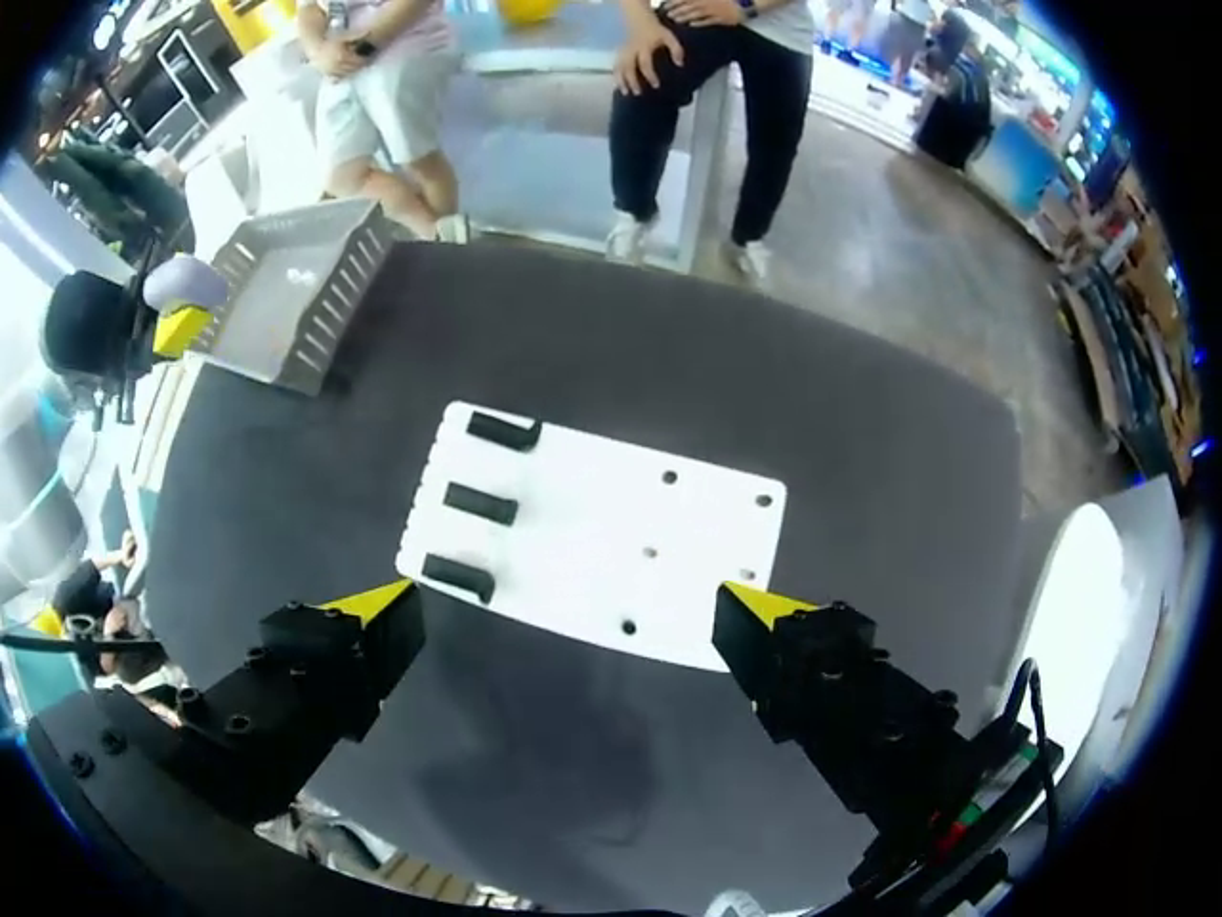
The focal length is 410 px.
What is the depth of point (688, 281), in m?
0.364
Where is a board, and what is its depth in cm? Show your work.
Pixel: (611, 543)
Opposite edges: (566, 634), (614, 440)
Span in pixels = √((614 − 566)² + (634 − 440)²) = 200 px
Real span ≈ 15.9 cm
Distance from the camera = focal length × real span / span in pixels = 410 × 15.9 / 200 = 32.6 cm
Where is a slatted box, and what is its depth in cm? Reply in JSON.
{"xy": [291, 283], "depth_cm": 41.6}
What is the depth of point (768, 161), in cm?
78.4
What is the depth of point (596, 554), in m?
0.301
